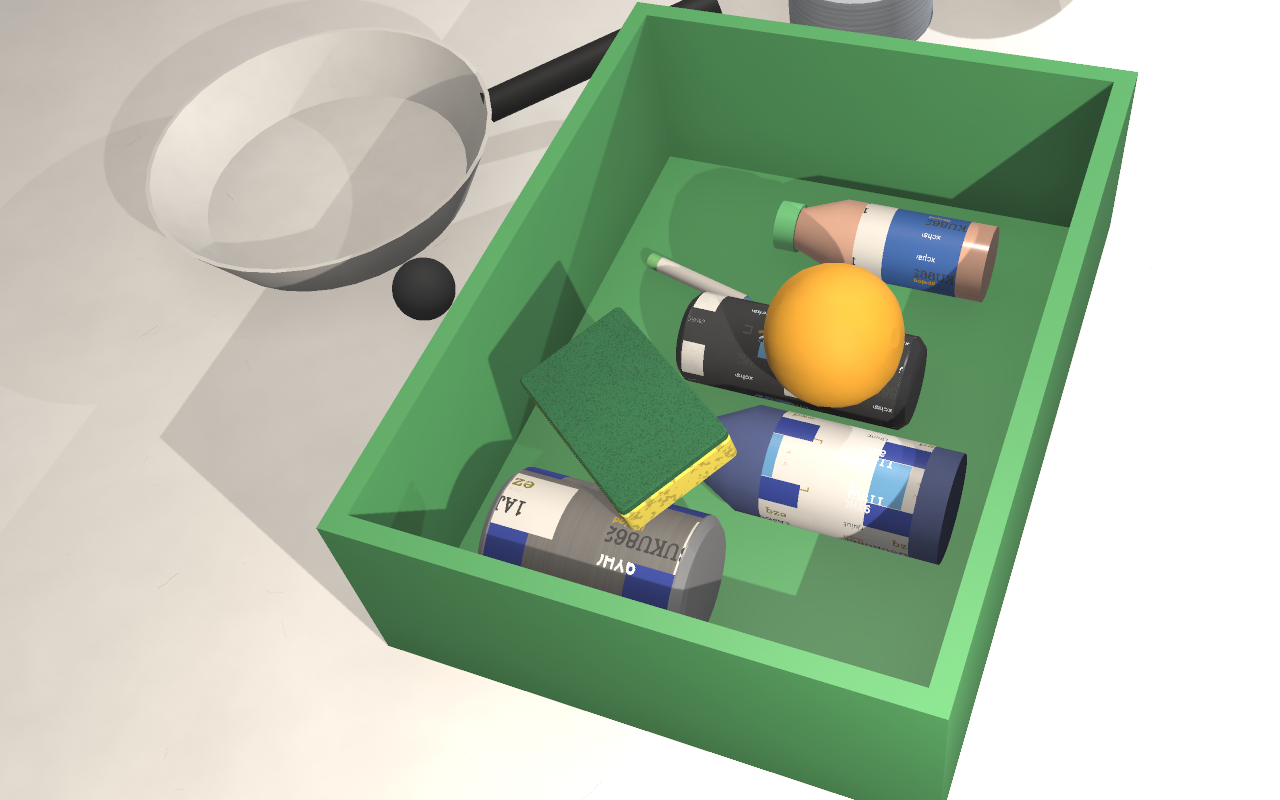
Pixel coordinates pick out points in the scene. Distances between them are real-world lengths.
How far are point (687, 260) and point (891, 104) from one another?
158mm

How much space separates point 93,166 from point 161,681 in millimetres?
450

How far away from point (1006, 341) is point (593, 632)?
12.97 inches

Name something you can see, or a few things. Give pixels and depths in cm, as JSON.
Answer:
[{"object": "ball", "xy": [423, 289], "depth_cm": 85.4}, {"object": "pen", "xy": [690, 277], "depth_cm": 85.8}]

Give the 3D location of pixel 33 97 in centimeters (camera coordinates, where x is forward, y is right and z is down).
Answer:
(108.7, -47.7, -23.8)

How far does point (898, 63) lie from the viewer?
803 millimetres

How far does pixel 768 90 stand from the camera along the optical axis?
2.816 feet

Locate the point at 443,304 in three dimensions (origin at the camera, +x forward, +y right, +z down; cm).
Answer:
(86.3, -12.3, -6.0)

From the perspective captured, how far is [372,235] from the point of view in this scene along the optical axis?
93.2cm

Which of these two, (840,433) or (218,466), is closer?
(840,433)

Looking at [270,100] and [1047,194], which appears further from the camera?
[270,100]

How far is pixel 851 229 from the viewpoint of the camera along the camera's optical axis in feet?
2.68

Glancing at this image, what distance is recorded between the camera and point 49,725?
29.27 inches

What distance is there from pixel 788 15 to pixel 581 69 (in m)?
0.18

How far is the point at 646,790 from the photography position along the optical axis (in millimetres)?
675

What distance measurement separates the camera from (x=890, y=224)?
0.81 m

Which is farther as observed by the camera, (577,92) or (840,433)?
(577,92)

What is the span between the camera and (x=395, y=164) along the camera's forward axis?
973 mm
